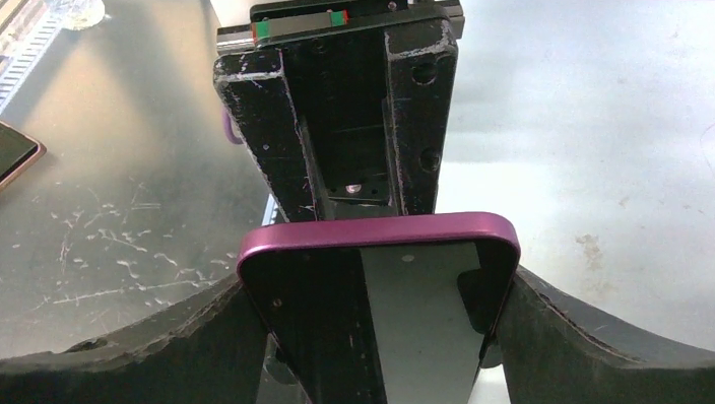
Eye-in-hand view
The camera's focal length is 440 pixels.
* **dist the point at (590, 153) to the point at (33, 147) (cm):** 59
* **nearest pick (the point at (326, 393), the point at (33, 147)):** point at (326, 393)
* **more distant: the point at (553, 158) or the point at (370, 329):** point at (553, 158)
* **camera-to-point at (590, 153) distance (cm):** 44
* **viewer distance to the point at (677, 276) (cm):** 37
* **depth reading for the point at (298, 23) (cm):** 14
